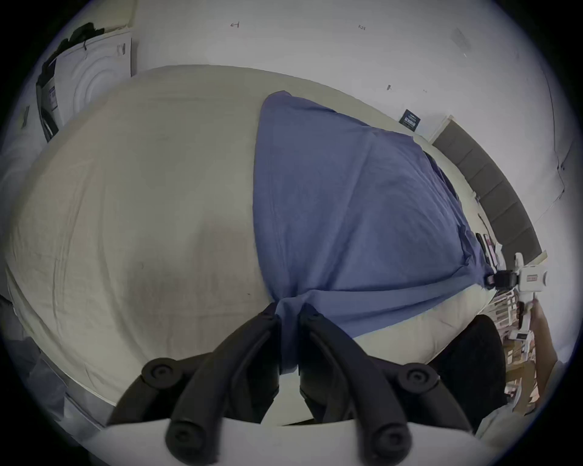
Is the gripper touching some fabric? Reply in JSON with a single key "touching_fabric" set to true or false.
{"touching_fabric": true}
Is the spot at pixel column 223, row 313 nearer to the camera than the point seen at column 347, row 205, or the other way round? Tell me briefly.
Looks like the spot at pixel column 223, row 313.
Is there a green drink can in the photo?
No, there is no green drink can in view.
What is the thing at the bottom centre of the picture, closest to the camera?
It is a black robotic gripper with two jointed fingers.
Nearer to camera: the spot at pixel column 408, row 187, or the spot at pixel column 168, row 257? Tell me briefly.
The spot at pixel column 168, row 257.
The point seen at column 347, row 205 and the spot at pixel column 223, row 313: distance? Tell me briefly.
Roughly 171 millimeters.
